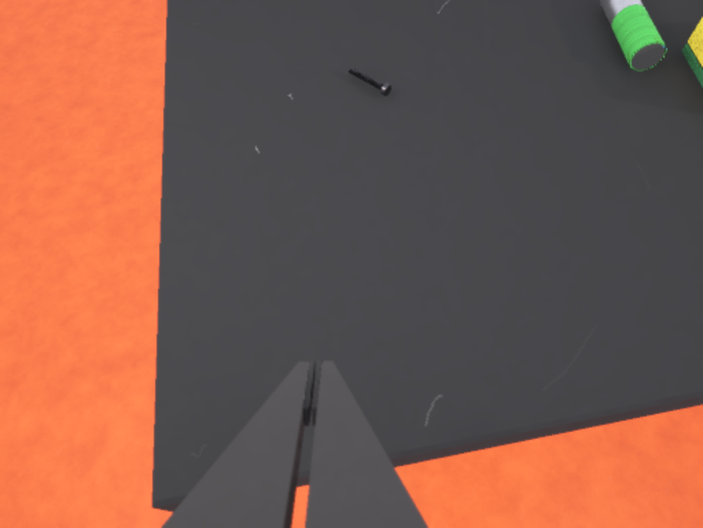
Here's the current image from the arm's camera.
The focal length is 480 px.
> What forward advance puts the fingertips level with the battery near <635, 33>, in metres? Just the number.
0.182
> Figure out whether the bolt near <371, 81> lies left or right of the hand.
right
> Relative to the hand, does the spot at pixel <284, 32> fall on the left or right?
left
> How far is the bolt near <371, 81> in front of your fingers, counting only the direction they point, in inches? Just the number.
7.2
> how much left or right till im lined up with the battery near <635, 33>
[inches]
right: 7.7
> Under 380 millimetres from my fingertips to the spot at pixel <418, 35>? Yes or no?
Yes
